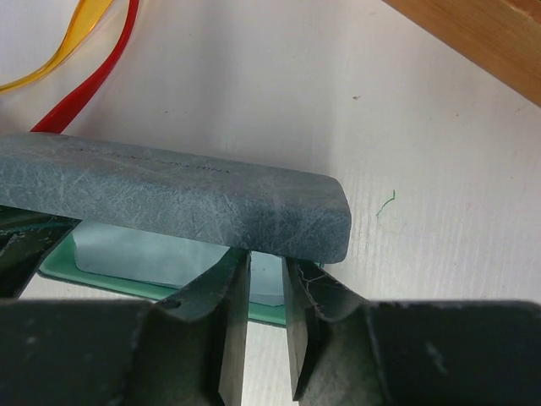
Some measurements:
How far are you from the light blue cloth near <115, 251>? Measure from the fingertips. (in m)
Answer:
Roughly 0.105 meters.
